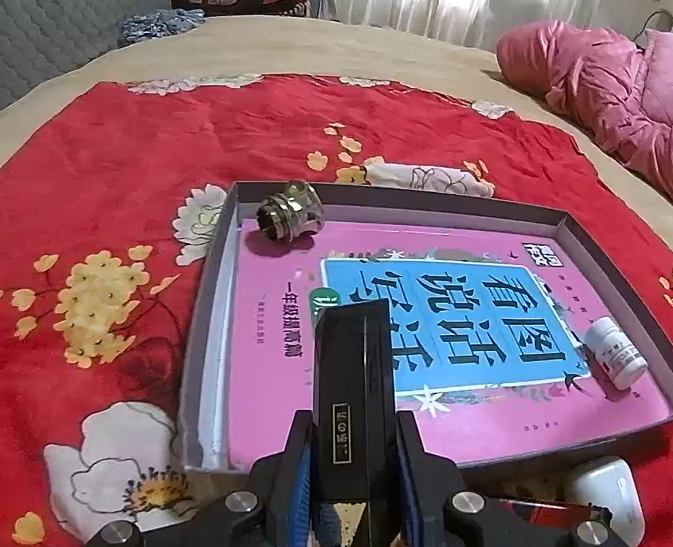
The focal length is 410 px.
estimated 3D distance, the spot at (553,391) to the spot at (488,109): 23.0 inches.
range the spot at (252,277) to the spot at (162,20): 50.7 inches.
range the spot at (645,493) to the spot at (653,77): 39.1 inches.
the spot at (553,391) z-depth: 8.4 inches.
depth order the spot at (162,20) vs the spot at (645,493) - farther: The spot at (162,20).
